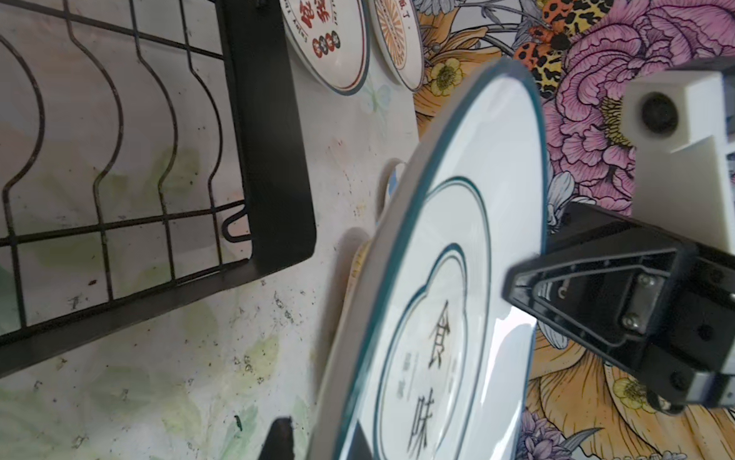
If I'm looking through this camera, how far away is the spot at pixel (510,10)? Around 0.708 meters.
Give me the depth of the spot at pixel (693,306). Around 0.224 meters.
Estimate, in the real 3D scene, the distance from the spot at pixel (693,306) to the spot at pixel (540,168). Around 0.104 meters.
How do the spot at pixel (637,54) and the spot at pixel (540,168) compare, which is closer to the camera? The spot at pixel (540,168).
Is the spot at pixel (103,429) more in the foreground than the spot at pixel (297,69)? Yep.
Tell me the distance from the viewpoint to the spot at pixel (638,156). Around 0.243 meters.
